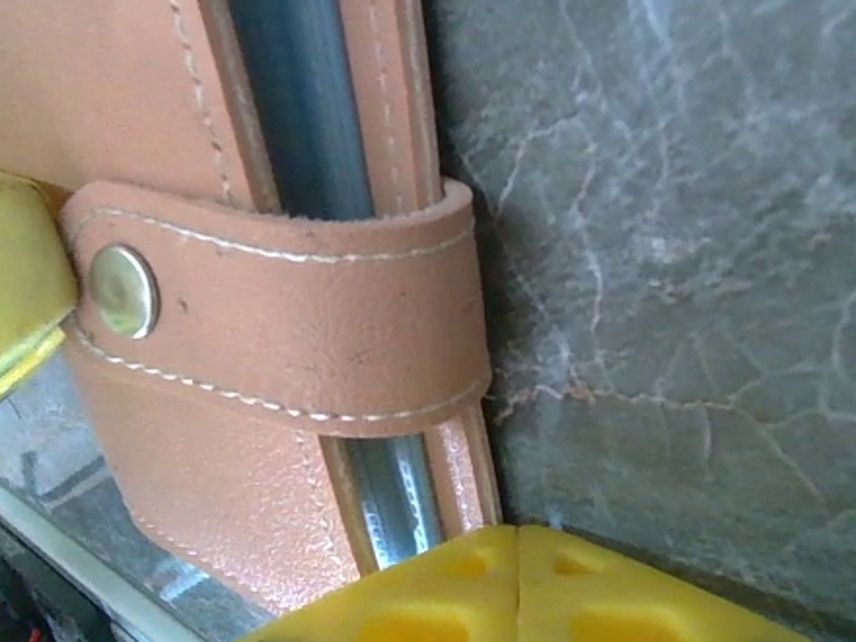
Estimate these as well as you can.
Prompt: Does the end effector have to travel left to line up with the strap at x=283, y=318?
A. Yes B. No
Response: A. Yes

